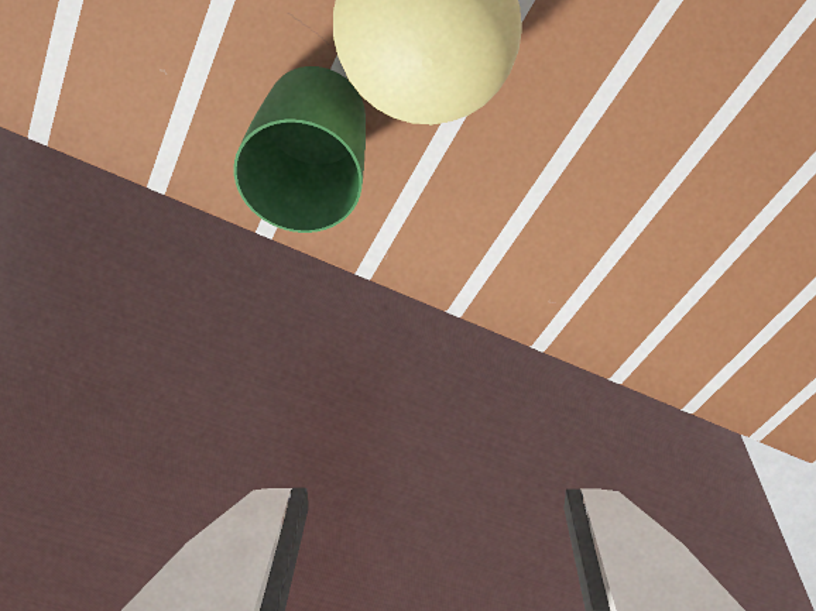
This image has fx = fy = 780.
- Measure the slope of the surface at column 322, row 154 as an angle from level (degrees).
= 0
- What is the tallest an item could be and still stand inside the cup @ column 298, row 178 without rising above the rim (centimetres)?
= 5
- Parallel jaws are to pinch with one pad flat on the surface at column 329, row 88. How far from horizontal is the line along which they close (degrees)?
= 3
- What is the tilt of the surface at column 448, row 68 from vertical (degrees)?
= 79
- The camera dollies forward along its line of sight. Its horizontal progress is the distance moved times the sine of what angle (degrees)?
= 38
